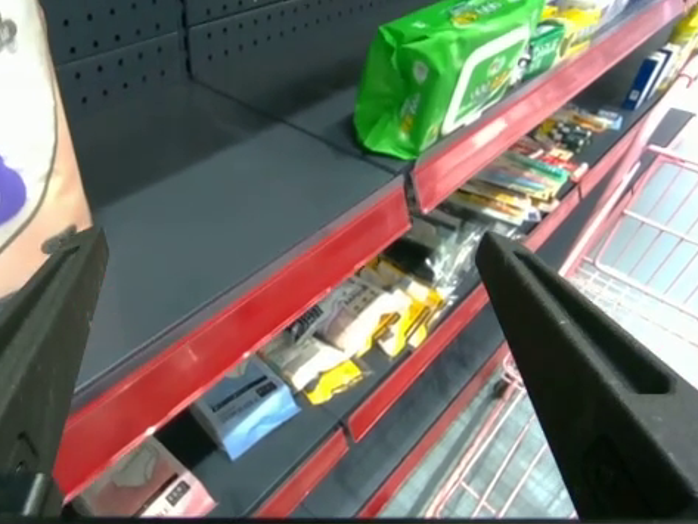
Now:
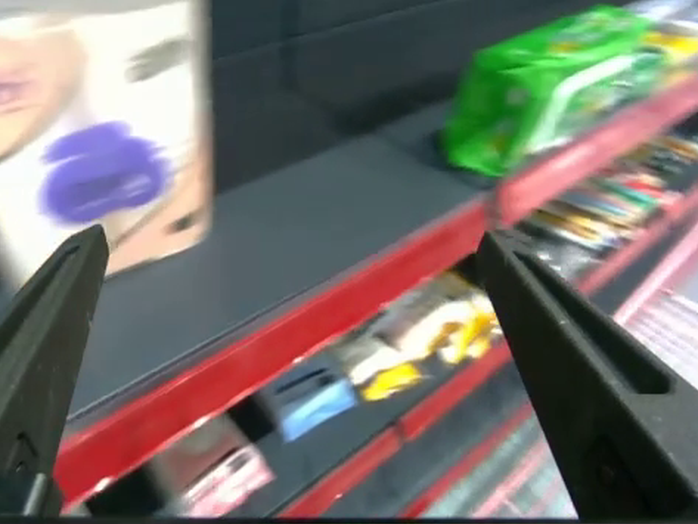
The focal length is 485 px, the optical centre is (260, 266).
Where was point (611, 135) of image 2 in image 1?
[520, 109]
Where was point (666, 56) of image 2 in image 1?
[563, 30]
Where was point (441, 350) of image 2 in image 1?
[382, 343]
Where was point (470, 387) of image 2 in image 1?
[413, 376]
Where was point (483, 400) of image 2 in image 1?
[429, 385]
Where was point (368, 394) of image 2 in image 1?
[311, 398]
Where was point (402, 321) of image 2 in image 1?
[338, 317]
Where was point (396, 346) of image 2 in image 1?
[336, 344]
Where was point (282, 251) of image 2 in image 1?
[182, 263]
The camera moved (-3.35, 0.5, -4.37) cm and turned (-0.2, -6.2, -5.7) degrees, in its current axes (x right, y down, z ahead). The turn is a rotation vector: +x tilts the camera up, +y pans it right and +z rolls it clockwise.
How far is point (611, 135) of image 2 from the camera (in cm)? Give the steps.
Match in image 1: (520, 109)
Lens distortion: small
Without the rotation = (520, 109) rotated by (0.2, 6.2, 5.7) degrees = (608, 127)
Disparity in y = 127 - 135 = -8 px, too small to triangulate
Depth by eye ≈ 51.1 cm
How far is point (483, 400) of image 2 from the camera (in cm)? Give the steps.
Match in image 1: (429, 385)
Lens distortion: small
Without the rotation = (429, 385) rotated by (0.2, 6.2, 5.7) degrees = (477, 408)
Disparity in y = 408 - 400 = 8 px, too small to triangulate
Depth by eye ≈ 112.8 cm
